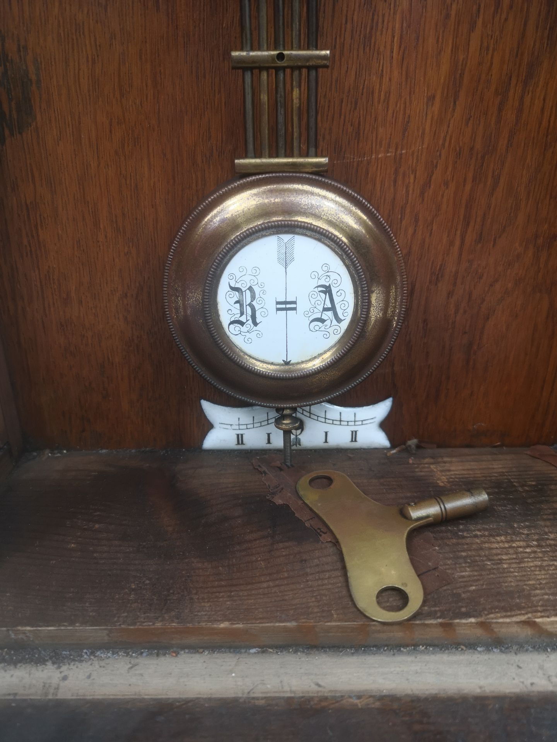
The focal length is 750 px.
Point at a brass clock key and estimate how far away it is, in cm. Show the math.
Pixel: (380, 537)
Edges: (297, 488), (422, 587)
Size in the image = sqrt((422 - 297)^2 + (587 - 488)^2) = 159 px
Real size: about 6.0 cm
Distance from the camera = focal length * real size / size in the image = 750 * 6.0 / 159 = 28.3 cm
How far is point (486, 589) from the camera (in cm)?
25.9
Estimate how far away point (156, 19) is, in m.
0.277
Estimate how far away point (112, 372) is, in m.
0.329
